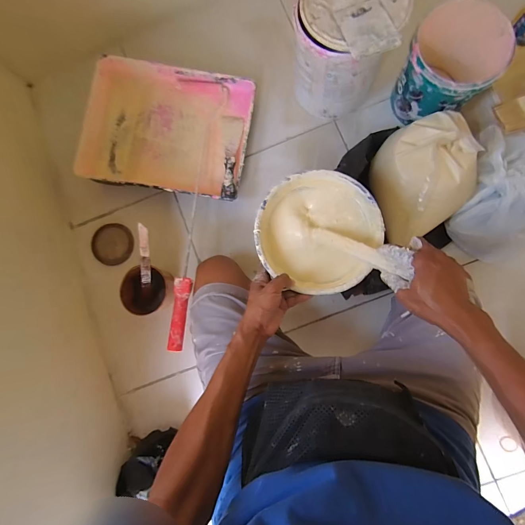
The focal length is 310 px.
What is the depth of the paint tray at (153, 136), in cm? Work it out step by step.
Edges: (84, 114), (246, 142)
Physical size ≈ 37.6 cm
Size in pixels = √((246 - 84)² + (142 - 114)²) = 164 px
Distance = focal length · physical size / size in pixels = 310 · 37.6 / 164 = 71.1 cm
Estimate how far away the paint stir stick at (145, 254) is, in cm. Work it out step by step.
Edges: (142, 224), (146, 284)
Physical size ≈ 12.2 cm
Size in pixels = √((146 - 142)² + (284 - 224)²) = 60 px
Distance = focal length · physical size / size in pixels = 310 · 12.2 / 60 = 63.0 cm
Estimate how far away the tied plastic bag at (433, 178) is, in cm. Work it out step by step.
Edges: (377, 203), (477, 141)
Physical size ≈ 22.3 cm
Size in pixels = √((477 - 377)² + (203 - 141)²) = 118 px
Distance = focal length · physical size / size in pixels = 310 · 22.3 / 118 = 58.6 cm
